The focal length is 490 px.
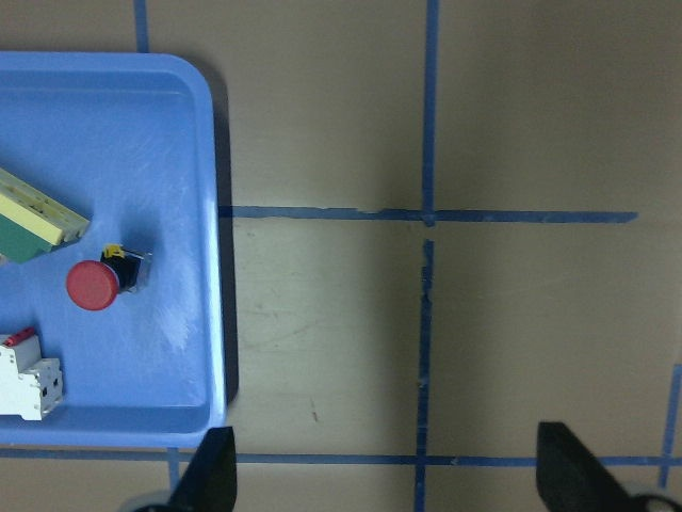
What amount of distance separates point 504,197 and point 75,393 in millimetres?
436

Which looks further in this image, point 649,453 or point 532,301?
point 649,453

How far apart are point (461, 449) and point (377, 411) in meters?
0.092

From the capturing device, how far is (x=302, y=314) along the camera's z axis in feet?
1.488

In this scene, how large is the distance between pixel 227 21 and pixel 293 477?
42.0 centimetres

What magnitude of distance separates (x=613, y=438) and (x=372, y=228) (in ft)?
1.031

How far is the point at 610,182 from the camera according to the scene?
43.1 centimetres

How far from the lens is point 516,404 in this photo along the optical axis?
47.2cm

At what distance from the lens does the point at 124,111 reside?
1.367ft

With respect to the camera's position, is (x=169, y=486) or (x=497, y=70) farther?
(x=169, y=486)

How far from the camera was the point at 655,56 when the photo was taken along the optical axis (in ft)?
1.346

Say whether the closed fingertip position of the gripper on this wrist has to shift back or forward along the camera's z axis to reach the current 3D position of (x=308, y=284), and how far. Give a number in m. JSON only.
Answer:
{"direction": "forward", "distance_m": 0.288}

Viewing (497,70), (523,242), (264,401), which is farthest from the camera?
(264,401)

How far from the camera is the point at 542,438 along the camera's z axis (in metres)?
0.140

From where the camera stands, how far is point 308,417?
47.4 cm

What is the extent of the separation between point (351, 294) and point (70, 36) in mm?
320

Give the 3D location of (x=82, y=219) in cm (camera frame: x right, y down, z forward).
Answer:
(-22.8, -3.4, 43.0)

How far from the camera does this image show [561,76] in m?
0.413

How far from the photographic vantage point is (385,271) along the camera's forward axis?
44.6 centimetres

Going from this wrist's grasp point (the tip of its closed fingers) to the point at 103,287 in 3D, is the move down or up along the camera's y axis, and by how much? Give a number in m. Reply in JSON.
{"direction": "up", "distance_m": 0.036}

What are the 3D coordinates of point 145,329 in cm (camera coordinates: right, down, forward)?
(-18.3, 6.5, 45.5)

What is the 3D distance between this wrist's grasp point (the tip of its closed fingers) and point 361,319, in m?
0.295

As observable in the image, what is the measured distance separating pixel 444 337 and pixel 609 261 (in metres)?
0.162

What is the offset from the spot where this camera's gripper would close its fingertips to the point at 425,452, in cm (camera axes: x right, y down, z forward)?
(6.7, 13.3, 32.2)

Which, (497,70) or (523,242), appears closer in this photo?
(497,70)

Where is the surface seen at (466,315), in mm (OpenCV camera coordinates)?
(112, 53, 454)

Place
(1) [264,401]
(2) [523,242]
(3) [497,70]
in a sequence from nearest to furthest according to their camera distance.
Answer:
1. (3) [497,70]
2. (2) [523,242]
3. (1) [264,401]
